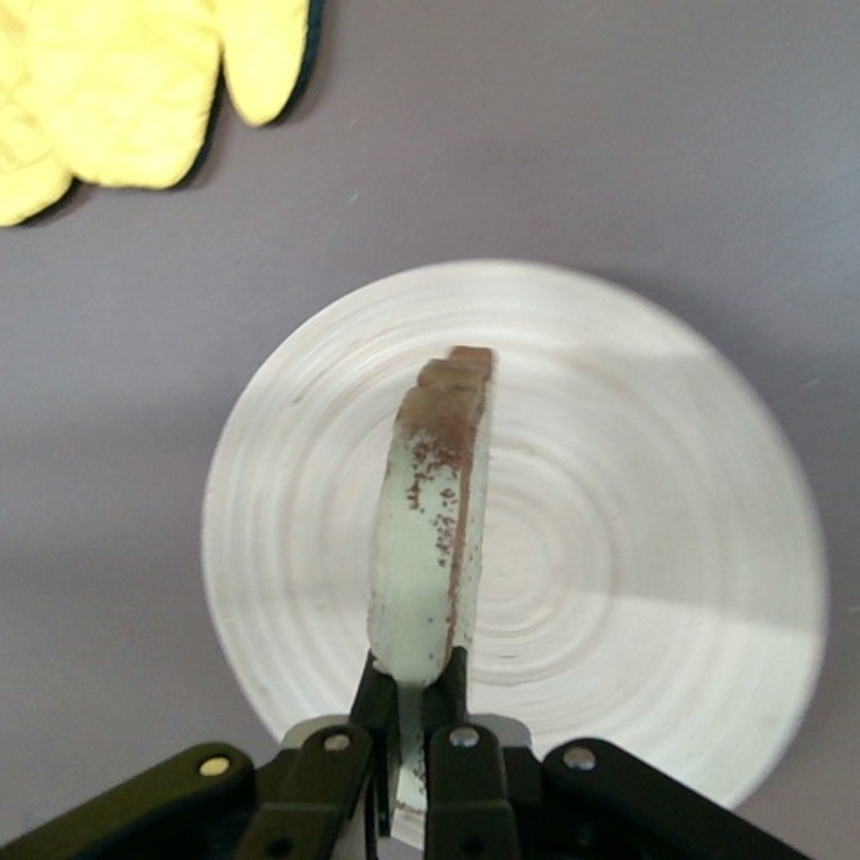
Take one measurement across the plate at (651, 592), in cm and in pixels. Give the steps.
True span ≈ 29.5 cm
Edges: (210, 471), (823, 564)
Apparent span = √((823 - 210)² + (564 - 471)²) = 620 px
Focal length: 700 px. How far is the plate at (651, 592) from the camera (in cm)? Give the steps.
Distance from the camera = focal length × true span / apparent span = 700 × 29.5 / 620 = 33.3 cm
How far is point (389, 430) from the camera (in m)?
0.356
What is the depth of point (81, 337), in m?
0.423
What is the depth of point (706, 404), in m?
0.295
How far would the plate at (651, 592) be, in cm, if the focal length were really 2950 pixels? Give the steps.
Distance from the camera = focal length × true span / apparent span = 2950 × 29.5 / 620 = 140.4 cm
